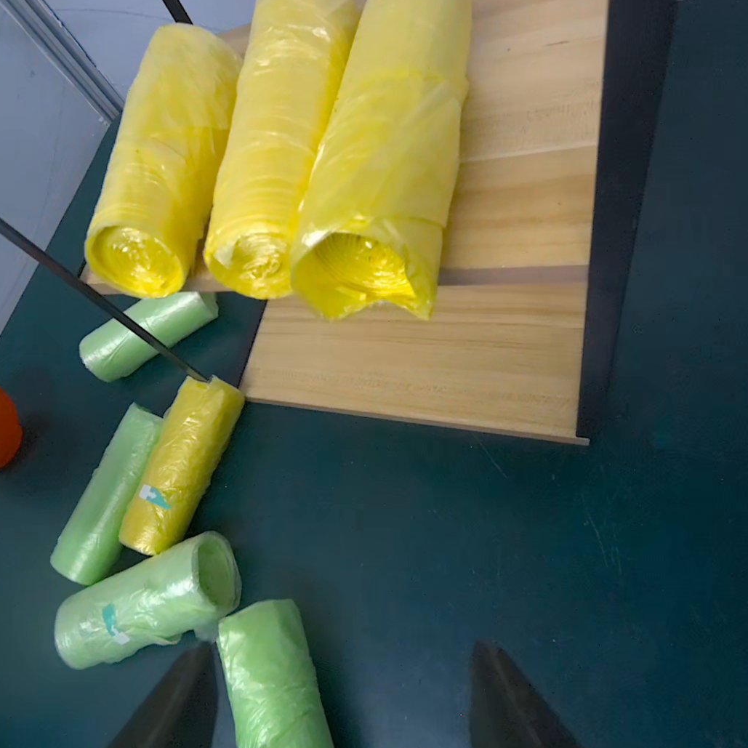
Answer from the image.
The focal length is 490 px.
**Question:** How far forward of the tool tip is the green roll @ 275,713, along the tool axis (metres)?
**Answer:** Approx. 0.113 metres.

